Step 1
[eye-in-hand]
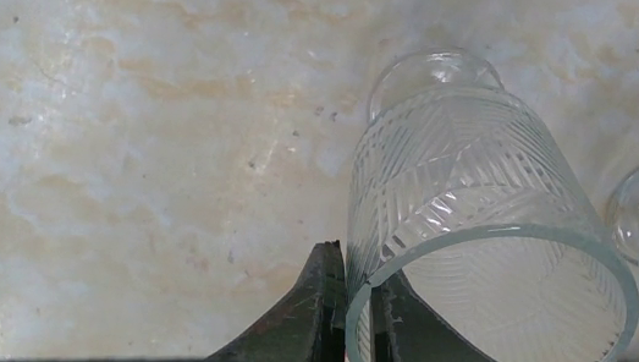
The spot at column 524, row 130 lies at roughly 13.5 cm from the camera.
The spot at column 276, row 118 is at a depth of 24.4 cm.
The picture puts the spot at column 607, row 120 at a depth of 23.0 cm.
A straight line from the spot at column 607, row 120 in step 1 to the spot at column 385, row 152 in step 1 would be 14.6 cm long.
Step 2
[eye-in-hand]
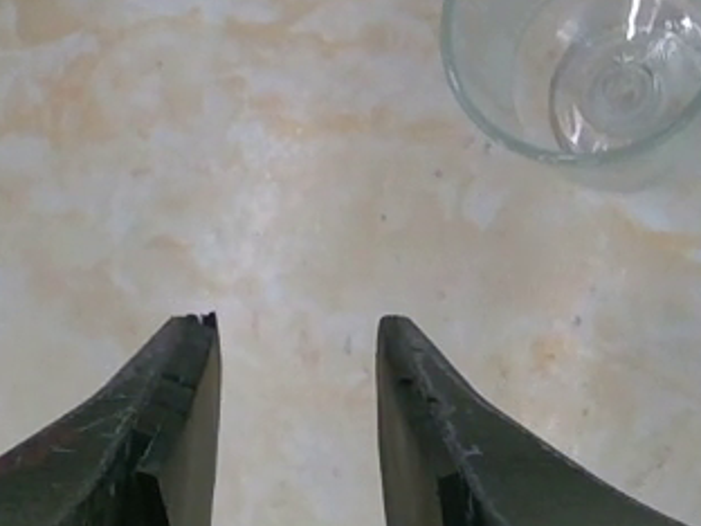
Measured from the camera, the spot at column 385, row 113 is 36.0 cm away.
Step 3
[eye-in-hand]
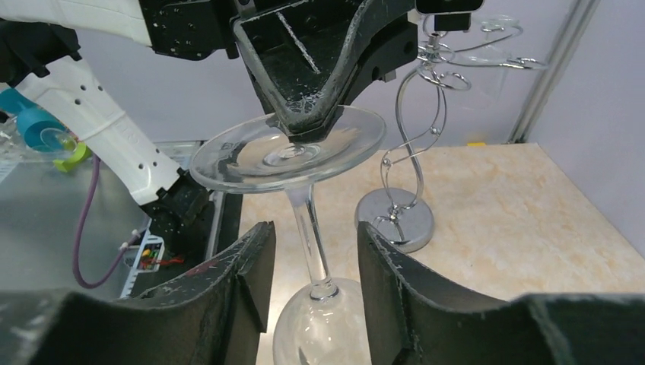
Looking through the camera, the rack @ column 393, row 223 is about 59.7 cm away.
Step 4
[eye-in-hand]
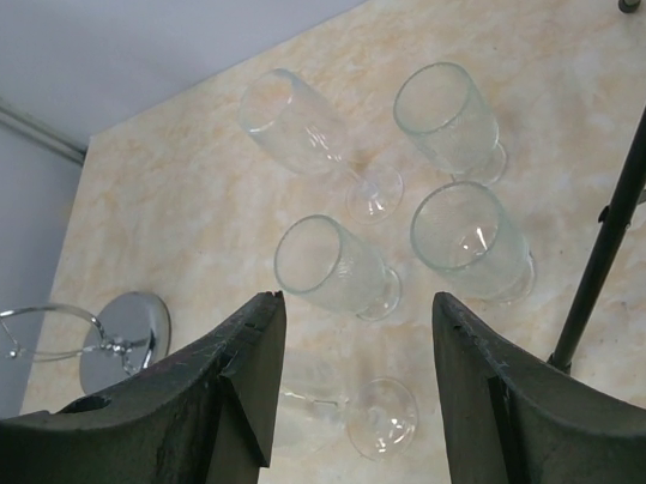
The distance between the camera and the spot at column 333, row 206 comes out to 57.4 cm.
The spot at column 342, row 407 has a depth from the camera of 47.9 cm.
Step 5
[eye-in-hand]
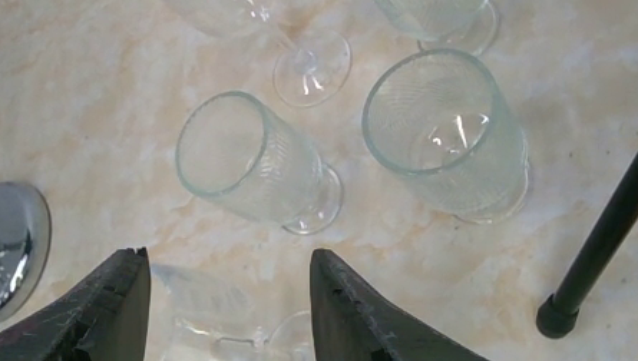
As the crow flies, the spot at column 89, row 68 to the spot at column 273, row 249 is 32.4 cm.
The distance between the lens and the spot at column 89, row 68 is 63.7 cm.
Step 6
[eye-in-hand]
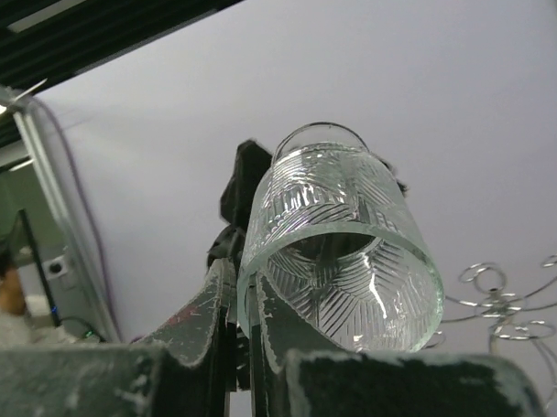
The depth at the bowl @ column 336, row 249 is 16.6 cm.
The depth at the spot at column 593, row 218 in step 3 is 62.7 cm.
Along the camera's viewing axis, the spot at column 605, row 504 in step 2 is 8.1 cm out.
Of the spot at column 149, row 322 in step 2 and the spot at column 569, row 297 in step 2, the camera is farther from the spot at column 149, row 322 in step 2.
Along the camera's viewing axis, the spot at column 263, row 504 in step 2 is 37.4 cm out.
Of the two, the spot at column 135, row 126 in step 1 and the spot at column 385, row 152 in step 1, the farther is the spot at column 135, row 126 in step 1.
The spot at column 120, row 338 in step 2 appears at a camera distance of 40.0 cm.
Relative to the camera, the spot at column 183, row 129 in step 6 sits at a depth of 77.3 cm.
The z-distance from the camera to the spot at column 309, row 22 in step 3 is 16.7 cm.
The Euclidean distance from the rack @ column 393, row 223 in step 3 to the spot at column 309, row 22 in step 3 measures 47.7 cm.
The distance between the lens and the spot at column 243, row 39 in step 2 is 38.2 cm.
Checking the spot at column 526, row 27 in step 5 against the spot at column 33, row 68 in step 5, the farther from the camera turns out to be the spot at column 33, row 68 in step 5.
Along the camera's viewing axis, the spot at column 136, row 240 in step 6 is 78.6 cm out.
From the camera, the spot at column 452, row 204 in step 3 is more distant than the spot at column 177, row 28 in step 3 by 39.8 cm.
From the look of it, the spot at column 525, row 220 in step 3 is 62.2 cm from the camera.
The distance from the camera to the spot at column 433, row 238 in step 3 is 59.2 cm.
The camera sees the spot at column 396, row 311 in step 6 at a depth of 14.7 cm.
